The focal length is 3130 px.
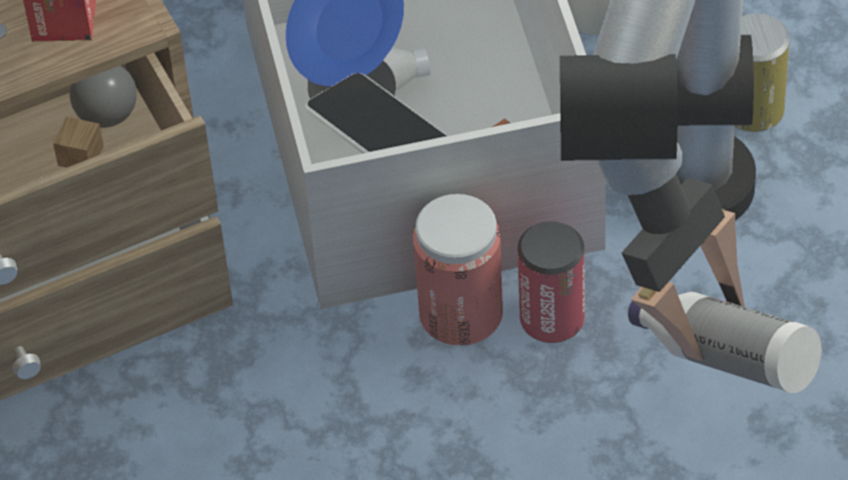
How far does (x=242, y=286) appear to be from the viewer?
10.539 feet

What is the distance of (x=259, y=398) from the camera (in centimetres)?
312.5

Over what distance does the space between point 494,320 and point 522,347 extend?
40 millimetres

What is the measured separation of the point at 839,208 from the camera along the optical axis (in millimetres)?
3241

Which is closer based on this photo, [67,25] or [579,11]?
[67,25]

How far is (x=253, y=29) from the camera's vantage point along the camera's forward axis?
10.918 ft

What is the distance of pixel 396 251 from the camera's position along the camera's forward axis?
3.145 m

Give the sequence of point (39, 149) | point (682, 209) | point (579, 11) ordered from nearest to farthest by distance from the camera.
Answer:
point (682, 209) < point (39, 149) < point (579, 11)

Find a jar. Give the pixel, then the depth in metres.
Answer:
(458, 270), 3.050 metres

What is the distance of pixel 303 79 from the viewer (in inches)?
133.00

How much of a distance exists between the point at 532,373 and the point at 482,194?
18.7 cm

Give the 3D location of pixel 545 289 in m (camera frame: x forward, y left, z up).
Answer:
(3.076, -0.119, -0.049)

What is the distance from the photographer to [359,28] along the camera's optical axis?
330.4cm

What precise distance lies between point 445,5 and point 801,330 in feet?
2.646

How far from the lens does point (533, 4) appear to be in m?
3.303

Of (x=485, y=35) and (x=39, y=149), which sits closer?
(x=39, y=149)

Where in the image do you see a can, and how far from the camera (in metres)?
(551, 281), 3.065 metres

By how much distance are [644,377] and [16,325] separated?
62.3 cm

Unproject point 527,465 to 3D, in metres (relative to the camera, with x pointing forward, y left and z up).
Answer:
(3.061, -0.101, -0.221)
